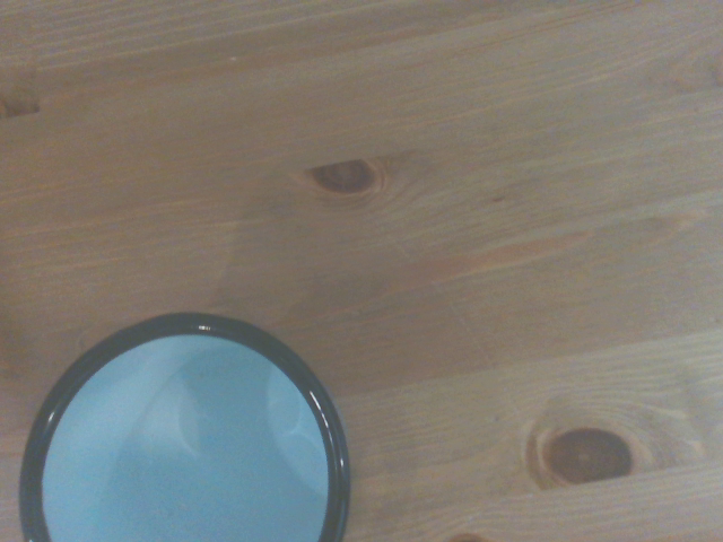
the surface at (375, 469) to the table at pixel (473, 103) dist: 6 in.
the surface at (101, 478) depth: 10 in.
